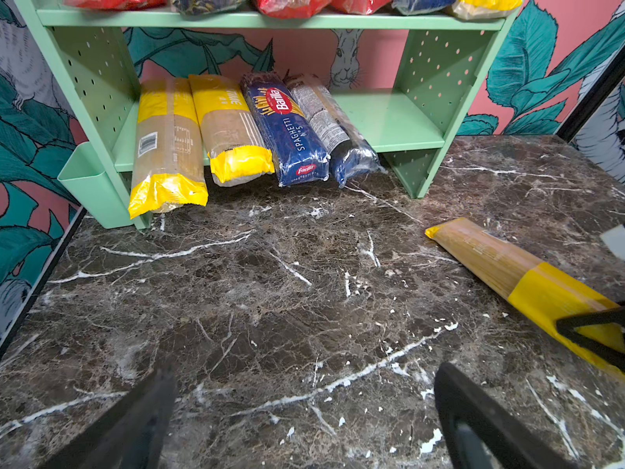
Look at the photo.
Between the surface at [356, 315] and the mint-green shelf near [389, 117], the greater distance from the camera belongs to the mint-green shelf near [389, 117].
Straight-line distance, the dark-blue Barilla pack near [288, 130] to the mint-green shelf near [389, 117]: 22 cm.
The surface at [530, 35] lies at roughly 60 cm from the camera.
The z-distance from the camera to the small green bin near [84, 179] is 34 cm.
